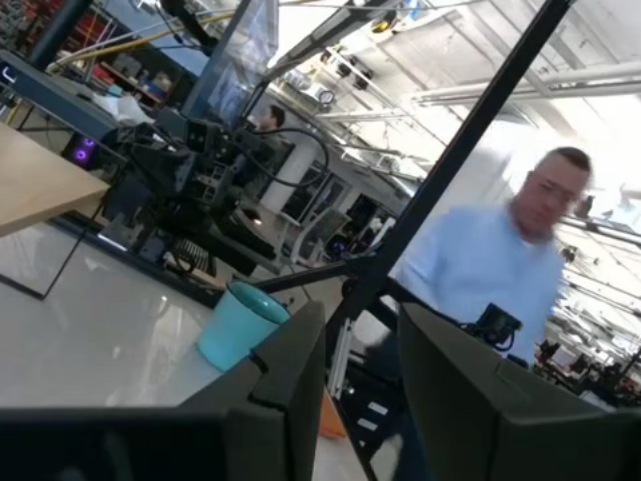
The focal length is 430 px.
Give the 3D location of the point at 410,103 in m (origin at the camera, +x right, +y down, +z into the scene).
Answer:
(0.771, -1.170, 3.695)

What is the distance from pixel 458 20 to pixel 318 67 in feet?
4.594

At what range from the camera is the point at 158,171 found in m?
0.643

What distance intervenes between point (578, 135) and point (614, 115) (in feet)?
1.248

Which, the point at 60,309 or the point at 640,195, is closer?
the point at 60,309

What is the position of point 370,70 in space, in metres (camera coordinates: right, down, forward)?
(0.437, -1.484, 3.769)

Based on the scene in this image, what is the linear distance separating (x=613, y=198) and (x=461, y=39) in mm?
1654

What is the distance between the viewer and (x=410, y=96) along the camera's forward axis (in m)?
3.701

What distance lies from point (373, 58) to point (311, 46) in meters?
1.080

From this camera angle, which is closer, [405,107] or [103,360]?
[103,360]

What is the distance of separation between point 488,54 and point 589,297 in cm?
225.8

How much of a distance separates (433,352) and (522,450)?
0.029 metres

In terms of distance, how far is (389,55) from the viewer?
11.730 ft

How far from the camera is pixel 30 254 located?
0.432 meters

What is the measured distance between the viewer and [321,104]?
12.669 ft

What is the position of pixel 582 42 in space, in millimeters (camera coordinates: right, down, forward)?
(1382, -1045, 2251)

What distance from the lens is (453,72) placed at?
3181mm

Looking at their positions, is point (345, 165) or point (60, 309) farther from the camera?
point (345, 165)

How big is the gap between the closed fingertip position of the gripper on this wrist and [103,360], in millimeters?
339

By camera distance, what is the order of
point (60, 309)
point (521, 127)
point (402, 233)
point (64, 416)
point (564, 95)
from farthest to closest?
point (521, 127) > point (564, 95) > point (402, 233) > point (60, 309) > point (64, 416)

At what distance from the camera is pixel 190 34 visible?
3.338ft

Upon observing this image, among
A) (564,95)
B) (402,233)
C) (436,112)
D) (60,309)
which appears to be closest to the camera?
(60,309)

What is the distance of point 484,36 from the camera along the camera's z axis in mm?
2663

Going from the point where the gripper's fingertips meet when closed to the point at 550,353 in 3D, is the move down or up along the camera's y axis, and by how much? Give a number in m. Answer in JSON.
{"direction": "down", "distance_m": 0.941}

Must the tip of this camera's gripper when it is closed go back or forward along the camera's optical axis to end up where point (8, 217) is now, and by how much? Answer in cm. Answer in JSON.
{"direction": "forward", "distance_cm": 16.3}

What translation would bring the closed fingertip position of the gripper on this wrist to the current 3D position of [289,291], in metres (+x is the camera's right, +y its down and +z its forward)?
(-0.067, 0.072, 0.666)

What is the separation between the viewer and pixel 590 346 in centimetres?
367.6
